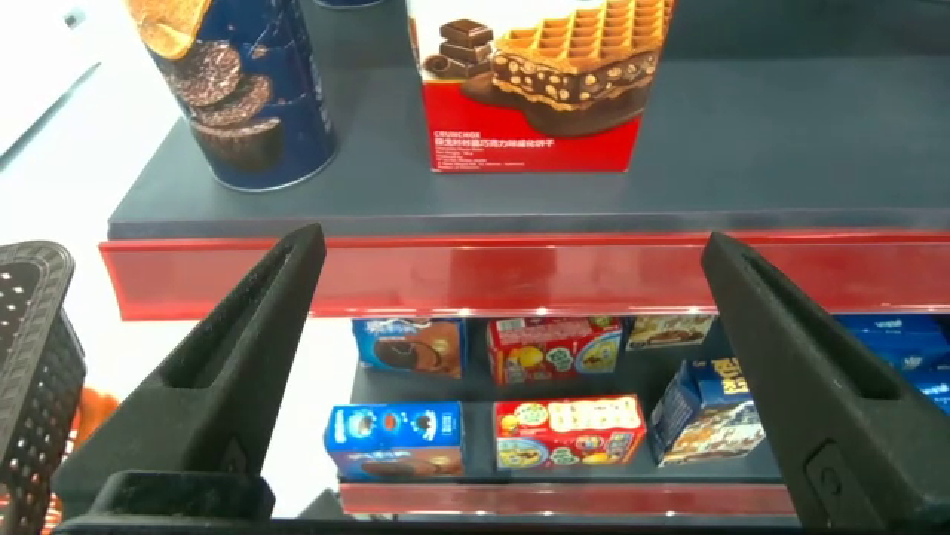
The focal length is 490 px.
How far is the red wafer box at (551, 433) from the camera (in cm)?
50.0
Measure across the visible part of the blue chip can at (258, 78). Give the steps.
Actual span ≈ 6.0 cm
Endpoints: (178, 102), (313, 62)
Apparent span = sqrt((313 - 178)^2 + (102 - 62)^2) = 141 px
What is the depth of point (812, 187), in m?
0.22
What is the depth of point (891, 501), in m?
0.07
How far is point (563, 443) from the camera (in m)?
0.50
